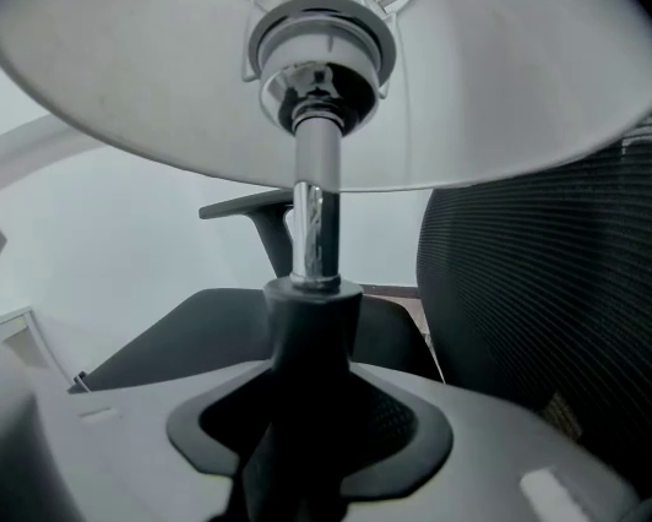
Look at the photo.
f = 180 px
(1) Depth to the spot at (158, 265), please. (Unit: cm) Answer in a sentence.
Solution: The depth is 66.0 cm.
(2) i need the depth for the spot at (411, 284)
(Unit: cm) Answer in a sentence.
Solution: The spot at (411, 284) sits about 112.6 cm away.
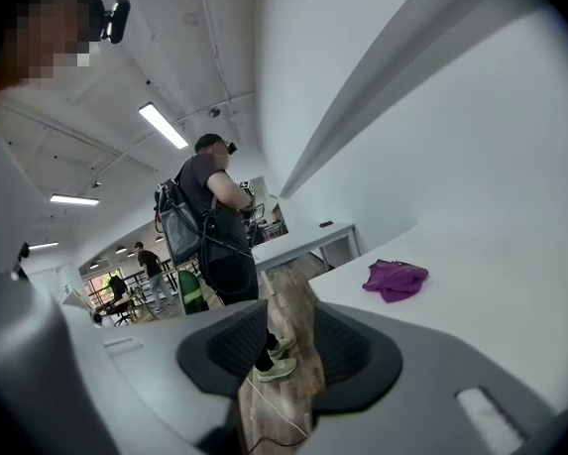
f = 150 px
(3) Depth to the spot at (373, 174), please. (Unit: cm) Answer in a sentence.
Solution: The depth is 74.2 cm.
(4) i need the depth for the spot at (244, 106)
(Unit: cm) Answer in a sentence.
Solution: The spot at (244, 106) sits about 224.6 cm away.
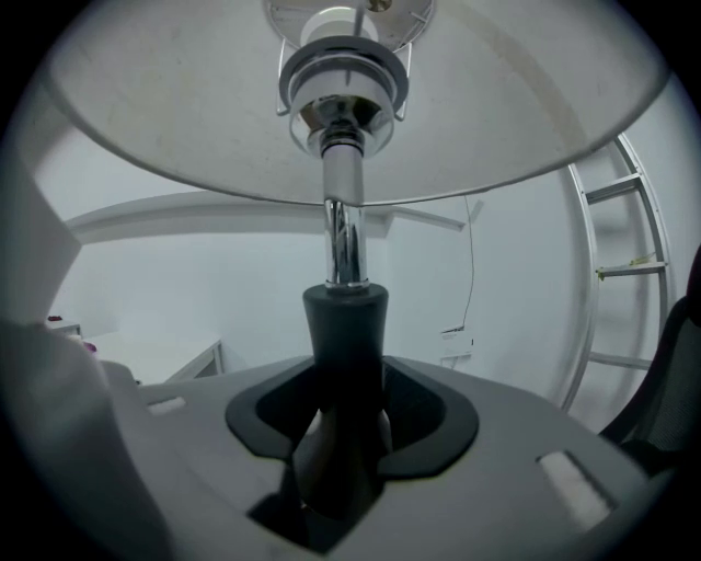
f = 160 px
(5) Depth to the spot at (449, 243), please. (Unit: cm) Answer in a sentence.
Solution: The depth is 103.2 cm.
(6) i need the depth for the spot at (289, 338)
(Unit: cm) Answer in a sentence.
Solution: The spot at (289, 338) sits about 78.3 cm away.
